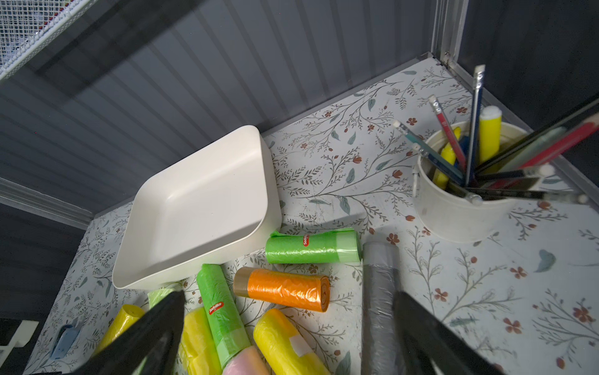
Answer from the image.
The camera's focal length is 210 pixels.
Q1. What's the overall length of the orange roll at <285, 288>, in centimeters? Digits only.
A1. 14.9

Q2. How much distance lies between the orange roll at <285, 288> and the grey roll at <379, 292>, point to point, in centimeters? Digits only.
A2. 12.4

